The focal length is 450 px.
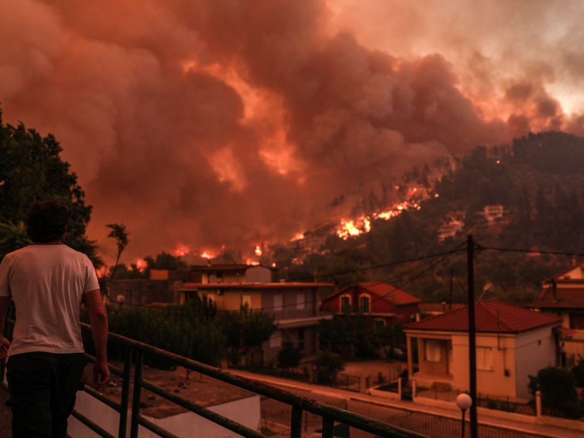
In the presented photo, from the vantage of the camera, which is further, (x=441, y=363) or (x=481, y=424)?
(x=441, y=363)

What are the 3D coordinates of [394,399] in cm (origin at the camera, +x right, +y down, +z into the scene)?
(519, 913, 2288)

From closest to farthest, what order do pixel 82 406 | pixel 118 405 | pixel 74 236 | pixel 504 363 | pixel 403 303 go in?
pixel 118 405, pixel 82 406, pixel 74 236, pixel 504 363, pixel 403 303

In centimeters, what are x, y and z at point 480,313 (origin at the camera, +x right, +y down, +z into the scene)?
(1028, 519, 2477)

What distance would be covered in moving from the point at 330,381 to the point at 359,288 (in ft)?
62.5

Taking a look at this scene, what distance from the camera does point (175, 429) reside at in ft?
32.8

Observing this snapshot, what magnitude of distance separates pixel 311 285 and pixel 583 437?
80.6ft

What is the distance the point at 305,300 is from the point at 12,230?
98.3 ft

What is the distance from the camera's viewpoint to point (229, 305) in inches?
1439

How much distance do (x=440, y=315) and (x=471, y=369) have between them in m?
9.50

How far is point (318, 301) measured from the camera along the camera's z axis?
41.3m

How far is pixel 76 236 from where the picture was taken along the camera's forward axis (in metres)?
18.5

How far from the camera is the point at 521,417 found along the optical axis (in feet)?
62.4

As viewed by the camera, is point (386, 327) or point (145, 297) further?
point (145, 297)

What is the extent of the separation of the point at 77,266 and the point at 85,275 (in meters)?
0.08

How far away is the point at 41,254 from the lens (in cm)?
256

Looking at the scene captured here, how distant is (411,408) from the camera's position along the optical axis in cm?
2117

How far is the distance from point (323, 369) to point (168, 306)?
36.0 ft

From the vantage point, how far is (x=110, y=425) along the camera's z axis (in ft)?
31.0

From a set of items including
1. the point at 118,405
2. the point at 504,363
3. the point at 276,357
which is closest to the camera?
the point at 118,405

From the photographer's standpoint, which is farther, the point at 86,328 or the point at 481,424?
the point at 481,424

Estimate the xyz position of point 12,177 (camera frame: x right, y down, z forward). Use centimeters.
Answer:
(-1016, -150, 1632)

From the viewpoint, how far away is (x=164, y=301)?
4957 cm
